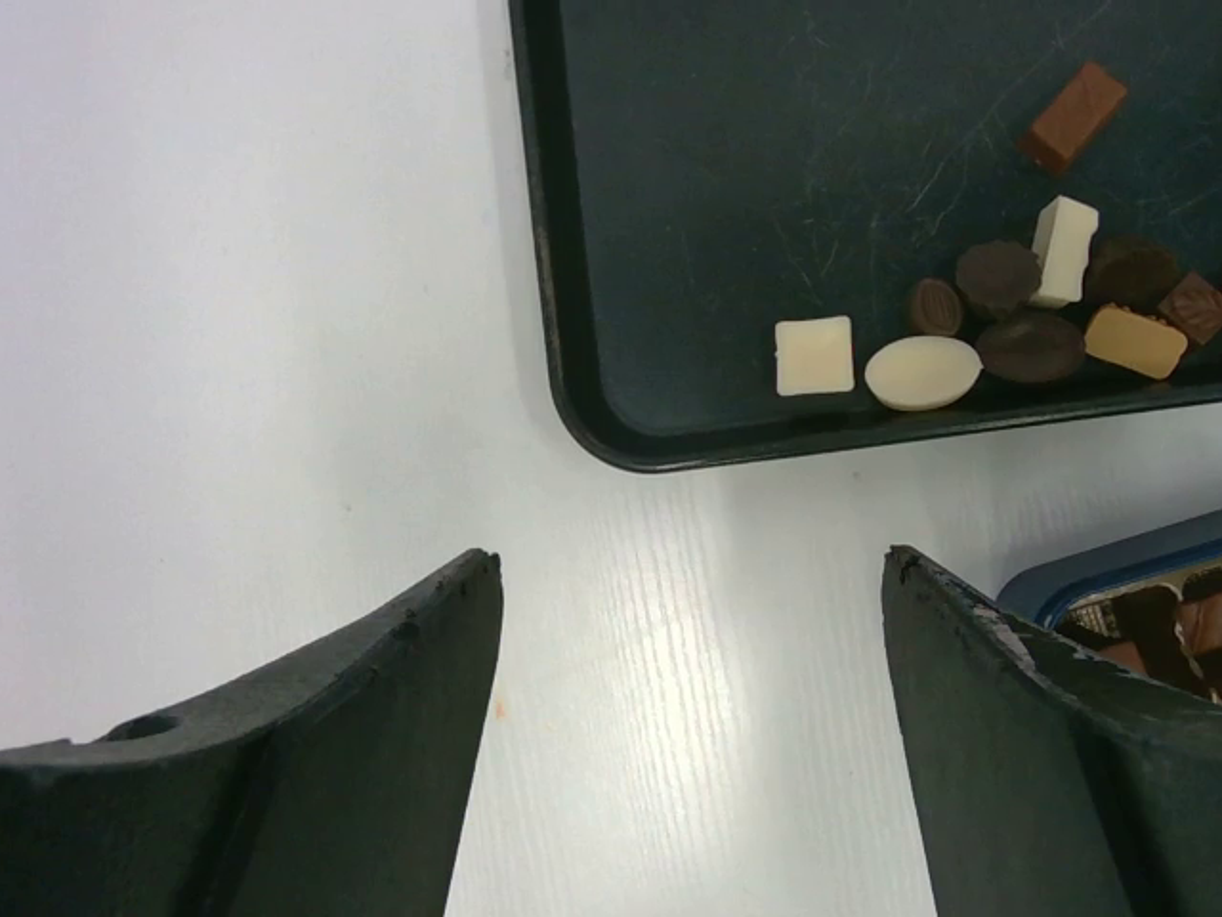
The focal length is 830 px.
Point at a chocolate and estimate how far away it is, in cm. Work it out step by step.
Location: (1032, 350)
Endpoints: (976, 348), (1083, 348)
Size in the image = 1083 - 976 = 107 px
Actual size: about 3.6 cm
Depth = focal length * actual size / size in the image = 830 * 3.6 / 107 = 27.9 cm
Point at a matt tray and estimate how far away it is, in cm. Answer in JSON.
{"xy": [718, 172], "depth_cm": 32.4}
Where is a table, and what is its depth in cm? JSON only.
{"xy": [165, 287], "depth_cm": 35.1}
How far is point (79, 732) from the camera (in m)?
0.347
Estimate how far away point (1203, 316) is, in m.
0.283
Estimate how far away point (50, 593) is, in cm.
35.2
